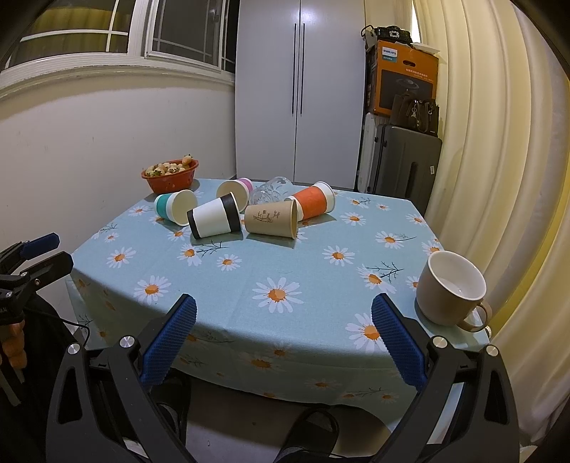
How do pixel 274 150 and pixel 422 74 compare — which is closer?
pixel 422 74

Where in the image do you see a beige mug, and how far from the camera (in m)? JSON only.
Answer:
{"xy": [451, 294], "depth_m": 0.189}

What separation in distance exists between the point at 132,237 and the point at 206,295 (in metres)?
0.256

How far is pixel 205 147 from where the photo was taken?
133.2 cm

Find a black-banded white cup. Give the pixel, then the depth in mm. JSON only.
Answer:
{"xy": [214, 220], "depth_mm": 373}

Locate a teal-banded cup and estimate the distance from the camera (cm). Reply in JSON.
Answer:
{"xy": [175, 206], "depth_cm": 40.0}

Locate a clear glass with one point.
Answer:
(271, 190)

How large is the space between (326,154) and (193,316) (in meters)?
1.719

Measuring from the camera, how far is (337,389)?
26.5 cm

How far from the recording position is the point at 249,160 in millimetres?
1773

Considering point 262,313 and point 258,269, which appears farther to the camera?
point 258,269

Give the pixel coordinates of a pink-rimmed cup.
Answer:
(236, 190)

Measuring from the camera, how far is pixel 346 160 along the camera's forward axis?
1.616 meters

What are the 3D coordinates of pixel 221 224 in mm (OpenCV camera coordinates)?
(-108, -21, 379)

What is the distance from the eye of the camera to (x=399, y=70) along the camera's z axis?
930mm

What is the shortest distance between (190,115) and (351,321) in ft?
4.370

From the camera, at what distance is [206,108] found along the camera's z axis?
1.220m

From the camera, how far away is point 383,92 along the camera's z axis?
106.1 cm

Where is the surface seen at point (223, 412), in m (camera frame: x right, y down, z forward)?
(-0.159, 0.476, 0.436)

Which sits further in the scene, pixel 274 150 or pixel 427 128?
pixel 274 150

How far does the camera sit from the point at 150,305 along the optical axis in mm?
252

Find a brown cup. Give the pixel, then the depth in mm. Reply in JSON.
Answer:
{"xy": [273, 222], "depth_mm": 373}

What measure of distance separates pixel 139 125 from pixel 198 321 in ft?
3.057
